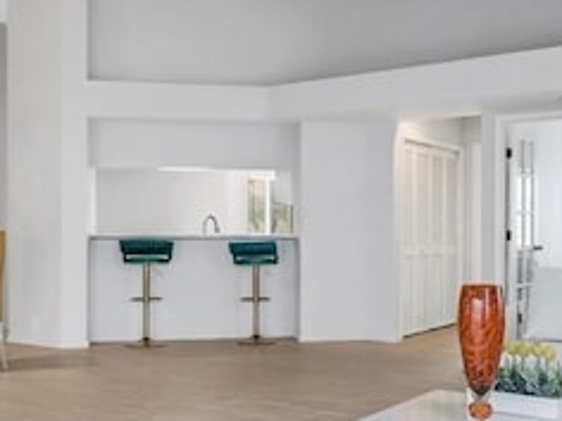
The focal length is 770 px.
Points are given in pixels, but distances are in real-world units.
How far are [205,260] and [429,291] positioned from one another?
2.70m

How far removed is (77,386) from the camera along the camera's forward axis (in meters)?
5.63

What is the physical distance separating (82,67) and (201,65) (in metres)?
1.24

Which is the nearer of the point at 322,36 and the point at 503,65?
the point at 503,65

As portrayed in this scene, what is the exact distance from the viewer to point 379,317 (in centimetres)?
812

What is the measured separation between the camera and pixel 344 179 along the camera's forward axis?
817 cm

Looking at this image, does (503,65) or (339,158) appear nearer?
(503,65)

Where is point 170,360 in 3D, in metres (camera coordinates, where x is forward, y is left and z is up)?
(6.91, 1.00, -1.37)

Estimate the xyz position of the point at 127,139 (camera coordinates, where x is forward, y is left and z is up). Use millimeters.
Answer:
(8098, 1580, 717)

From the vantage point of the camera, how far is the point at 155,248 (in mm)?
7883

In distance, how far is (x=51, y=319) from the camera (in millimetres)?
7719

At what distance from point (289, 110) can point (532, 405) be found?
546cm

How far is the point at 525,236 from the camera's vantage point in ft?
25.8

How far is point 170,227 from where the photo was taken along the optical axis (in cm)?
864

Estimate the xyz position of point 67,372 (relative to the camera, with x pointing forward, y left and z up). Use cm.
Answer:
(626, 174, -134)

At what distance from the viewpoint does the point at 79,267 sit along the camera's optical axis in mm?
7700

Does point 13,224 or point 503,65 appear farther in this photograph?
point 13,224

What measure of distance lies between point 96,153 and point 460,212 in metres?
4.56

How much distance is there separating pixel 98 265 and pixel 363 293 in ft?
9.24

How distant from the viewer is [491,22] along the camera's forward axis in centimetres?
736

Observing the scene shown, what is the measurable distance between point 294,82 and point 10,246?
3.42 m
